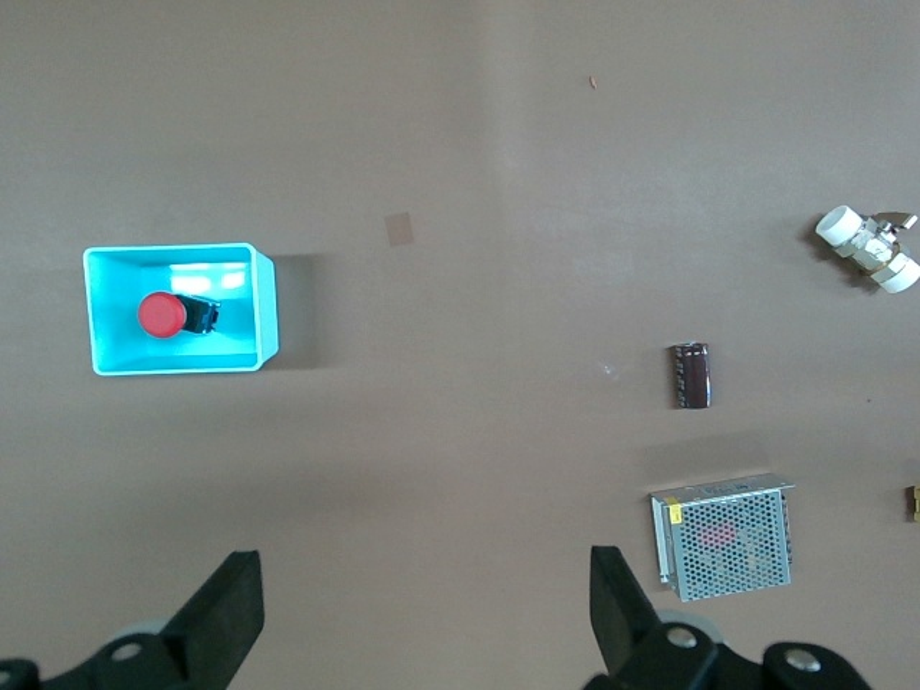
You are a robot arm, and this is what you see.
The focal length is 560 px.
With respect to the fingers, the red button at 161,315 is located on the left.
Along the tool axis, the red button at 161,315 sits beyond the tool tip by 30.2 cm.
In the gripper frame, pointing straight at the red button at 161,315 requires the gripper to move up.
